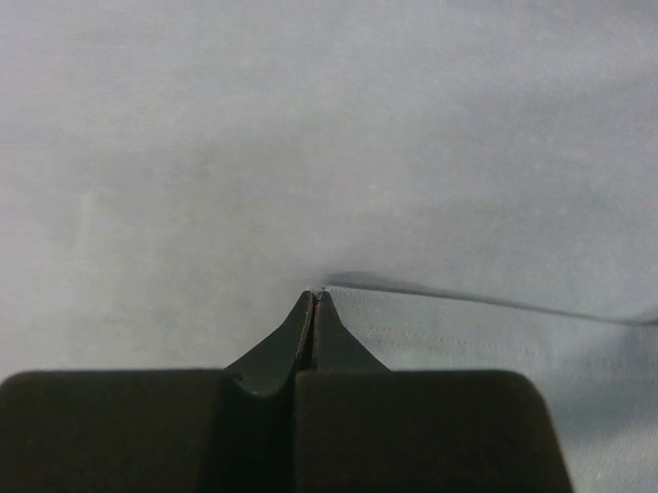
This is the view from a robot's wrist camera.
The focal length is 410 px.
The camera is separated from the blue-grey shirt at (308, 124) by 154 mm.
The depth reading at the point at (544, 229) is 155 mm.
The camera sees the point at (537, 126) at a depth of 148 mm.
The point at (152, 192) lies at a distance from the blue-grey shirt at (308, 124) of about 70 mm.
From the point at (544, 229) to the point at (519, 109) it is 47 mm.
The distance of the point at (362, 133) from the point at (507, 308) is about 91 mm.
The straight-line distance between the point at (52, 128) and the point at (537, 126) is 190 mm.
